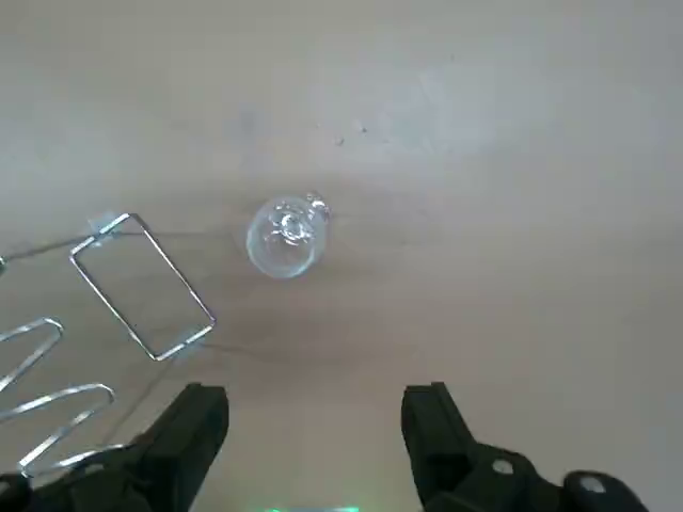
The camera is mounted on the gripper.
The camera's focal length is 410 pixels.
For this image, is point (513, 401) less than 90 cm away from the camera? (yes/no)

Yes.

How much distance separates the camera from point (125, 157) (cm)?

Roughly 54.7 cm from the viewpoint.

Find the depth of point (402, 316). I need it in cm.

Looks like 60.2 cm.

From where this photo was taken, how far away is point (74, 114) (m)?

Around 0.533 m.

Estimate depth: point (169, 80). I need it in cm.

52.2 cm or so.

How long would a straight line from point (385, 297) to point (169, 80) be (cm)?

The distance is about 40.6 cm.

